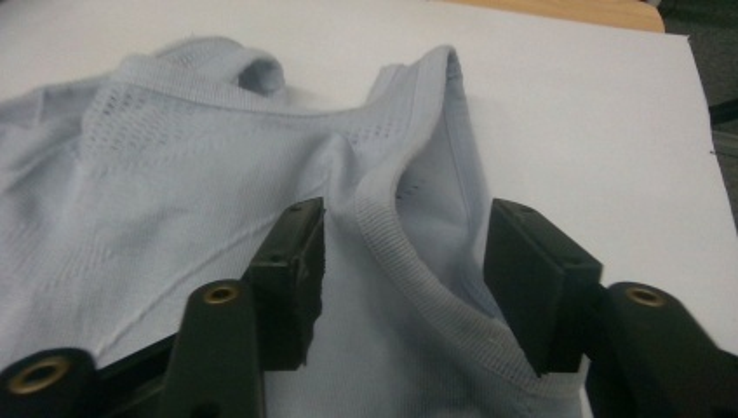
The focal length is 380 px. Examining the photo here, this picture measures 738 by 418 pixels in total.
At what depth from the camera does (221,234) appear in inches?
6.78

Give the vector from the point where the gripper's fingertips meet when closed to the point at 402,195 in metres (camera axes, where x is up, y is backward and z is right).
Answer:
(0.013, -0.077, 0.008)

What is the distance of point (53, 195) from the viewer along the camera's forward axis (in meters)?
0.187

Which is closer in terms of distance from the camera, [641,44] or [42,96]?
[42,96]

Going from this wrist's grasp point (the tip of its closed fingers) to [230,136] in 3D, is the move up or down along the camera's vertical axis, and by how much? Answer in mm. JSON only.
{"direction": "up", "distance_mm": 43}

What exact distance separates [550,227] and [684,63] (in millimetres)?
272

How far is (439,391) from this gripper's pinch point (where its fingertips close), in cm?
6.1

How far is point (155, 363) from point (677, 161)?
0.854 feet

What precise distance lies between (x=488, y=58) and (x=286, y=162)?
0.172 meters

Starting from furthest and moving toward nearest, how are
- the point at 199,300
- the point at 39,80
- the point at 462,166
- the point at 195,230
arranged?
the point at 39,80
the point at 462,166
the point at 195,230
the point at 199,300

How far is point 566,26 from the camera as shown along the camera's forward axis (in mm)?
293

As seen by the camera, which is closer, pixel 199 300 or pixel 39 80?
pixel 199 300

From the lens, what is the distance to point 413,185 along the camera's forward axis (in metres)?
0.192

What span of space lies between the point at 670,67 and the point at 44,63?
0.448 meters

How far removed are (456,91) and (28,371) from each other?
0.709ft

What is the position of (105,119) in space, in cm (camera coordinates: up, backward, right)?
(4.4, -18.5, -12.9)

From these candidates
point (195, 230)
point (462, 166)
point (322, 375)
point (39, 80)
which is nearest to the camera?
point (322, 375)

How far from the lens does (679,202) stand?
193mm

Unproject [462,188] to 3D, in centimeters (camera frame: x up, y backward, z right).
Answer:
(1.0, -19.9, 4.9)

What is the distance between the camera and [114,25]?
0.306 meters

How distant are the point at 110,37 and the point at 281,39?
5.39 inches

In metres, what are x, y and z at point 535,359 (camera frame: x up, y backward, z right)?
(-0.031, -0.077, 0.034)

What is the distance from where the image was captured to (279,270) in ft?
0.231

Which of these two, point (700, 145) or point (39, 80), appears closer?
point (700, 145)

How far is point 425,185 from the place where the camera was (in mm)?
194

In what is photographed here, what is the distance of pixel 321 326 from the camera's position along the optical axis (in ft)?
0.503

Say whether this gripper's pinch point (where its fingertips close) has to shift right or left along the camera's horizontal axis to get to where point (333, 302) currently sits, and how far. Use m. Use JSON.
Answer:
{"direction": "left", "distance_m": 0.024}
